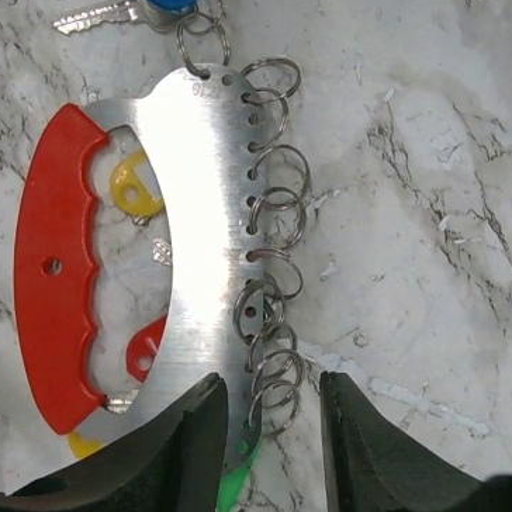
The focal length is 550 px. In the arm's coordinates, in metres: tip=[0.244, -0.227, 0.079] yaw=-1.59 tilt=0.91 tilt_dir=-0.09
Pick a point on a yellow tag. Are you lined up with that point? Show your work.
Yellow tag: at (134, 199)
Going straight down, the gripper lands at: (266, 373)
Gap right in the image ~ -0.048 m
Gap up in the image ~ 0.065 m
Image right, in the arm's axes = (cos(yaw), sin(yaw)) = (cos(-1.59), sin(-1.59)) = (-0.019, -1.000)
Image up, in the arm's axes = (-sin(yaw), cos(yaw)) = (1.000, -0.019)
Move = gap right * image right + gap up * image up = -0.048 * (-0.019, -1.000) + 0.065 * (1.000, -0.019) = (0.066, 0.047) m
New position = tip + move = (0.244, -0.227) + (0.066, 0.047) = (0.310, -0.180) m
Length of the move = sqrt(0.066**2 + 0.047**2) = 0.081 m
Lined up (within 0.02 m)? 0.081 >= 0.02, so no
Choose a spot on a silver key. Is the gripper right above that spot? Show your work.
Silver key: at (134, 9)
Going straight down, the gripper lands at: (266, 373)
Gap right in the image ~ -0.049 m
Gap up in the image ~ 0.135 m
Image right, in the arm's axes = (cos(yaw), sin(yaw)) = (cos(-1.59), sin(-1.59)) = (-0.019, -1.000)
Image up, in the arm's axes = (-sin(yaw), cos(yaw)) = (1.000, -0.019)
Move = gap right * image right + gap up * image up = -0.049 * (-0.019, -1.000) + 0.135 * (1.000, -0.019) = (0.136, 0.046) m
New position = tip + move = (0.244, -0.227) + (0.136, 0.046) = (0.380, -0.181) m
Length of the move = sqrt(0.136**2 + 0.046**2) = 0.144 m
Lined up (within 0.02 m)? 0.144 >= 0.02, so no
